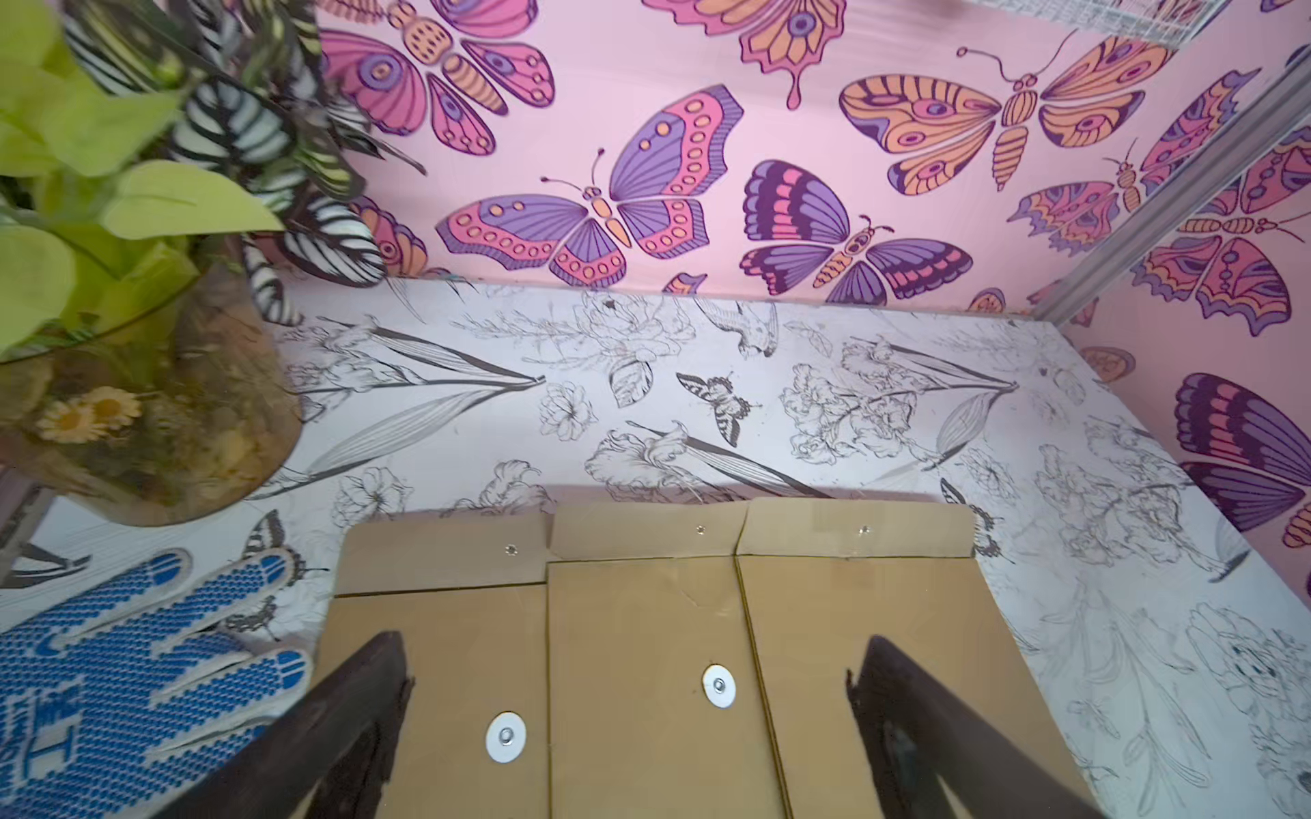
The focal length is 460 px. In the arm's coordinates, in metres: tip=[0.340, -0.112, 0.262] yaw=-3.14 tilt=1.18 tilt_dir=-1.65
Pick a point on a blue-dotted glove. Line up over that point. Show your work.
Blue-dotted glove: pixel (134, 697)
Going straight down, the gripper lands at: (555, 764)
Offset right in the picture ≈ -0.242 m
Offset up in the picture ≈ 0.025 m
Picture right, in the arm's axes = (cos(yaw), sin(yaw)) = (cos(-3.14), sin(-3.14)) = (-1.000, -0.002)
Picture up, in the arm's axes = (-sin(yaw), cos(yaw)) = (0.002, -1.000)
Move = offset right × picture right + offset up × picture up = -0.242 × (-1.000, -0.002) + 0.025 × (0.002, -1.000) = (0.242, -0.025) m
Target = tip + move = (0.340, -0.112) + (0.242, -0.025) = (0.582, -0.137) m
Distance to move = √(0.242² + (-0.025)²) = 0.243 m
Lined up already (within 0.02 m)? 0.243 ≥ 0.02, so no
